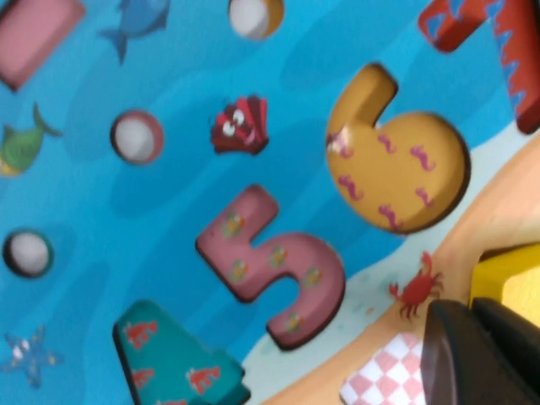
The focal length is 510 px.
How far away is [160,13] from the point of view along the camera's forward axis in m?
0.111

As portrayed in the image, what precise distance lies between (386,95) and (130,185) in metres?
0.062

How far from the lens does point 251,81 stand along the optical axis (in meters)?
0.115

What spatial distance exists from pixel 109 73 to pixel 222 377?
0.255ft

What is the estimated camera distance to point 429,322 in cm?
11.2

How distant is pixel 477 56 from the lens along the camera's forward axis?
116 mm

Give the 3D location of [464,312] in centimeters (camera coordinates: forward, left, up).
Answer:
(10.5, -3.9, -2.1)

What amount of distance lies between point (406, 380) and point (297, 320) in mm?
34

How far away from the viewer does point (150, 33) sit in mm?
111

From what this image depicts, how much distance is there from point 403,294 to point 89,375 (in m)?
0.080

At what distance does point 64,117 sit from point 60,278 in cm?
3.8

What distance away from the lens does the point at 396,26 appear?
0.113 metres

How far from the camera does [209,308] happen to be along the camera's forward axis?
126 mm

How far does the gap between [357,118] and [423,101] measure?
0.015m

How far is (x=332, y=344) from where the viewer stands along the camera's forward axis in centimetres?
12.9

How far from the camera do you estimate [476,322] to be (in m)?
0.100

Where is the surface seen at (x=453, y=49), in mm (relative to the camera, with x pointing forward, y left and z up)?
(115, -40, 35)

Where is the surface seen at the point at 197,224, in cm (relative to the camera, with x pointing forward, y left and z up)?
(12.1, 1.8, -0.4)
